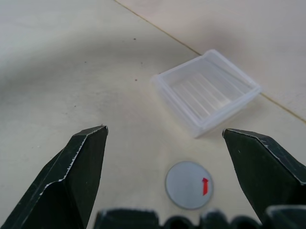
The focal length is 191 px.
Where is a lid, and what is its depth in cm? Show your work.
Pixel: (190, 184)
Opposite edges: (171, 167), (206, 203)
Span in pixels = sqrt((206 - 171)^2 + (203 - 167)^2) = 50 px
Real span ≈ 4.5 cm
Depth = focal length * real span / span in pixels = 191 * 4.5 / 50 = 17.2 cm
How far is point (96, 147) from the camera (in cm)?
8.4
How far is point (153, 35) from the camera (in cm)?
32.9
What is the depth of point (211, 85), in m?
0.254
